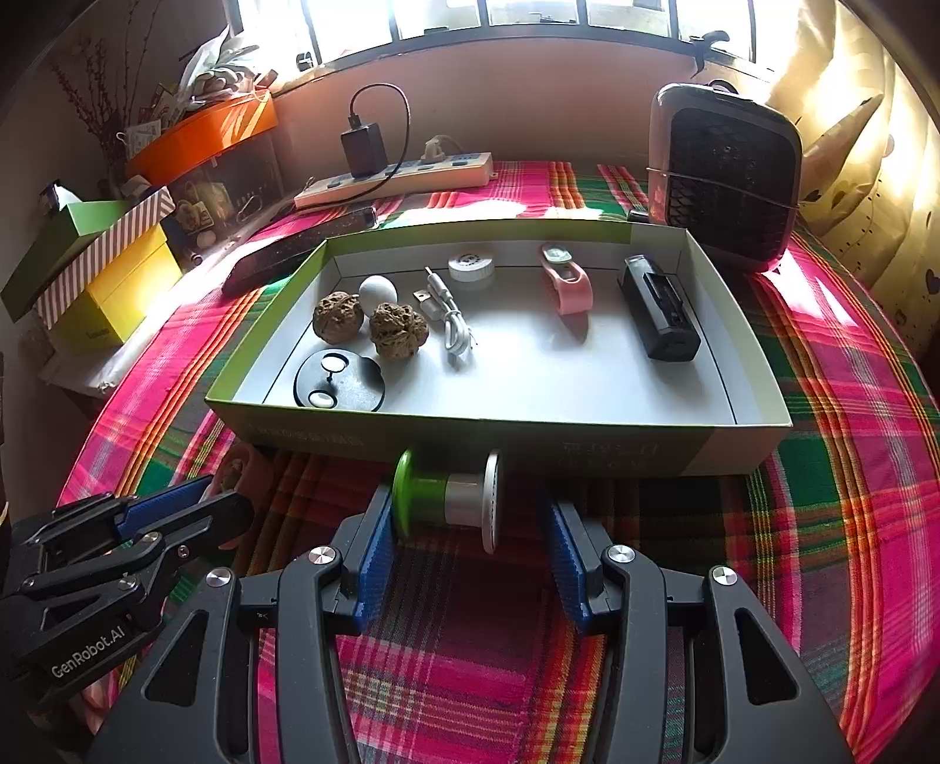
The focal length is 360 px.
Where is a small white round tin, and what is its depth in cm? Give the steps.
Pixel: (470, 266)
Edges: (449, 273), (494, 262)
Size in the image = √((494 − 449)² + (273 − 262)²) = 46 px
True size ≈ 2.6 cm
Depth = focal length × true size / size in the image = 360 × 2.6 / 46 = 20.3 cm
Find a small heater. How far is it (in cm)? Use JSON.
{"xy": [729, 177], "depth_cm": 15.7}
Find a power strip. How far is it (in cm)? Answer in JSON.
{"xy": [400, 177], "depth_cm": 35.6}
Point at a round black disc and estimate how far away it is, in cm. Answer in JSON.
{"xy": [339, 381], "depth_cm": 15.4}
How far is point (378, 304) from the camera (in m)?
0.190
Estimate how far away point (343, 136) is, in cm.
33.6
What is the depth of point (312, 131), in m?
0.456
